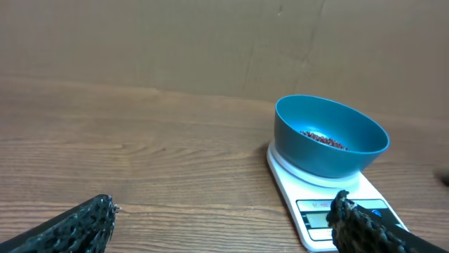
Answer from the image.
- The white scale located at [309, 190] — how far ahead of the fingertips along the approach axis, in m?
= 0.180
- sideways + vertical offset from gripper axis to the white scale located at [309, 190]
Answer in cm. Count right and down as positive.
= 12.0, 15.1
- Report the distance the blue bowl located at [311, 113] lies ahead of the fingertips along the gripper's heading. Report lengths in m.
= 0.323
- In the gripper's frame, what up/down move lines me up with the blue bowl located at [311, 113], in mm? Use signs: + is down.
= 92
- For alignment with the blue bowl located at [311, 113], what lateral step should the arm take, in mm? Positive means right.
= 160
